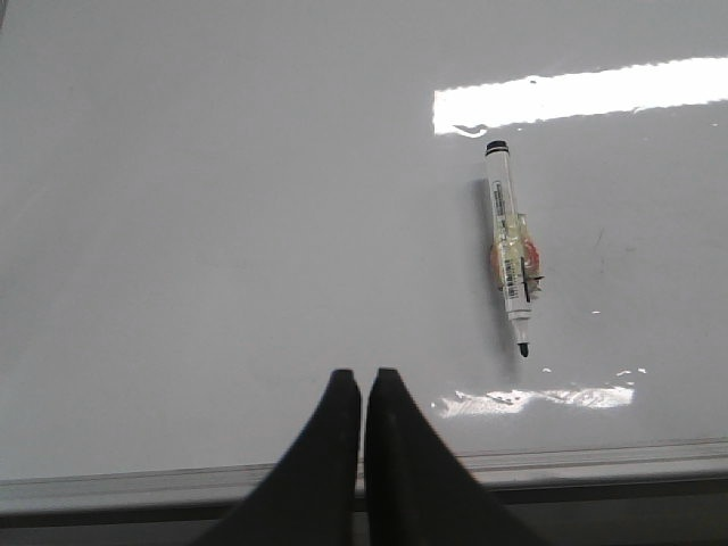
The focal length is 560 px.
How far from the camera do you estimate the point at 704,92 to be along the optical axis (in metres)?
0.40

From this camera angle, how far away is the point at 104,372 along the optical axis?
0.36 m

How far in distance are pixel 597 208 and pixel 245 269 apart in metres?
0.24

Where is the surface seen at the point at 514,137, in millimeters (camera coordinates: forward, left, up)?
(397, -106, 80)

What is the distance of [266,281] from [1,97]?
0.27 meters

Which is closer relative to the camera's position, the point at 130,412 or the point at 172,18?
the point at 130,412

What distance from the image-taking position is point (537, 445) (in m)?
0.33

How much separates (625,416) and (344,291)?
0.600 ft

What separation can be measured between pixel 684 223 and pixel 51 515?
0.42 meters

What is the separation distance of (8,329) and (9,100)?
185mm

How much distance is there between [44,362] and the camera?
0.36 metres

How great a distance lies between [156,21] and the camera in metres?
0.46

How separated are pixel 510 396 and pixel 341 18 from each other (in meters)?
0.31

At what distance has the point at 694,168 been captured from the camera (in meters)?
0.38

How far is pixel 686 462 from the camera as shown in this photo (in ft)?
1.04

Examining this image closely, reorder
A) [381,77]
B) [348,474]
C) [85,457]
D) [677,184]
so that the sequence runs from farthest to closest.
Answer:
[381,77]
[677,184]
[85,457]
[348,474]

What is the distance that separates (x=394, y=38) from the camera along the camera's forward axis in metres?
0.44

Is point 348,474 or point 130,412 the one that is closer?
point 348,474

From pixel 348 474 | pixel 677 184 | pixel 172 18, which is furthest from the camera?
pixel 172 18

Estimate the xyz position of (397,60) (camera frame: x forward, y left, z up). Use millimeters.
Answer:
(428, -25, 144)

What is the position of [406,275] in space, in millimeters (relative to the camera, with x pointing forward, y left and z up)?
(366, -27, -17)

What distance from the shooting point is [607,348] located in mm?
343

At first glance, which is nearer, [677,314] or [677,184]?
[677,314]
